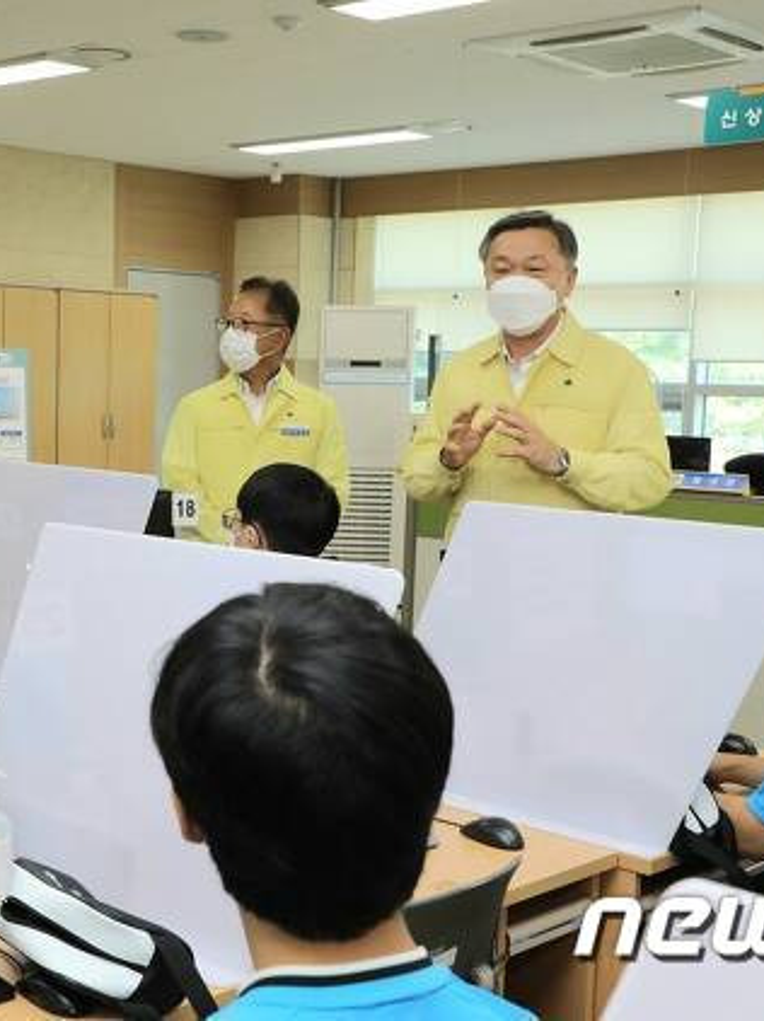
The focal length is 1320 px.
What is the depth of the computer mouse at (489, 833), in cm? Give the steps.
Edges: (461, 827), (524, 843)
Actual size: about 10.3 cm
Size in the image = sqrt((524 - 461)^2 + (843 - 827)^2) = 65 px
Depth = focal length * actual size / size in the image = 1320 * 10.3 / 65 = 209.2 cm
